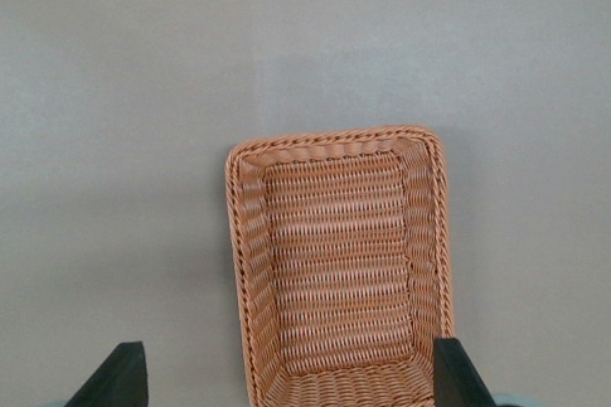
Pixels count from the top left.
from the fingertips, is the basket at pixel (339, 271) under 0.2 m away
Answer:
No
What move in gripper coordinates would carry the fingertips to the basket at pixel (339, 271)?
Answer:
Right 0.035 m, then down 0.115 m, then forward 0.429 m
